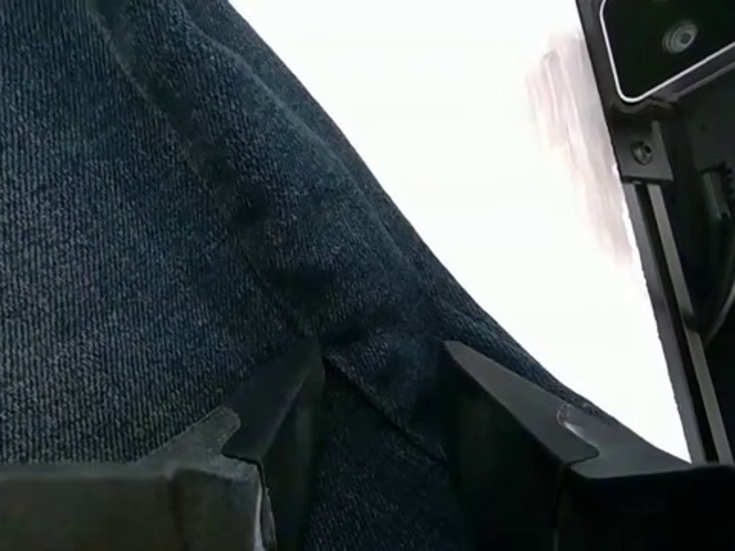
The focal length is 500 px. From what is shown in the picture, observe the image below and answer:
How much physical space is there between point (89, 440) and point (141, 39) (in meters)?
0.082

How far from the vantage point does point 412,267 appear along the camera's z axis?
11.2 centimetres

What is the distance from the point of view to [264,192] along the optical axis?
0.103 meters

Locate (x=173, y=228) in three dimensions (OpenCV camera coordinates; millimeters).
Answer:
(-40, -10, 101)

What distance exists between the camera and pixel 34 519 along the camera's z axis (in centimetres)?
3.4

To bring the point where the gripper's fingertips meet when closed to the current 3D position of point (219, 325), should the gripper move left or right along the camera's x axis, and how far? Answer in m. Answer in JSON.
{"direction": "left", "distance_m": 0.032}

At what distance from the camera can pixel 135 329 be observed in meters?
0.093

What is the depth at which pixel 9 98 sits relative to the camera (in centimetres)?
9.7

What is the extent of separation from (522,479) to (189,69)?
0.098m

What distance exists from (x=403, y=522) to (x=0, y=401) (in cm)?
7.9

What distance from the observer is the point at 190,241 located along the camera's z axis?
3.99 inches

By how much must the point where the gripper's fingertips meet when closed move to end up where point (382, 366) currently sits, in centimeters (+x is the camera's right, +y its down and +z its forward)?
(0.1, -0.1, -0.6)

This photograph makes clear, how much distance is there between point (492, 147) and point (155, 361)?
0.105m

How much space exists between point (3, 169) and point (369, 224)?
0.248 feet

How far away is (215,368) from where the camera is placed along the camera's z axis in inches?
3.78

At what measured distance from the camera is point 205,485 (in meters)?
0.040

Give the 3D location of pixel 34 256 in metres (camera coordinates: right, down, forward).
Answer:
(-0.064, -0.004, 0.091)

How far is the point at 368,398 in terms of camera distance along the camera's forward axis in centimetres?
10.2

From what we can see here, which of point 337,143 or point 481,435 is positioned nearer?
point 481,435

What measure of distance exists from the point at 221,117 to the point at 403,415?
7.3cm

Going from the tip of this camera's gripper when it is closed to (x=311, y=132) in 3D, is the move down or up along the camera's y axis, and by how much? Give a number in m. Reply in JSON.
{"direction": "up", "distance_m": 0.052}

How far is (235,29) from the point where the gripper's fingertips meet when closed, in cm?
8.4

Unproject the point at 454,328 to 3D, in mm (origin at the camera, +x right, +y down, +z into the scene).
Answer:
(19, 12, 111)

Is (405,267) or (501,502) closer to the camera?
(501,502)
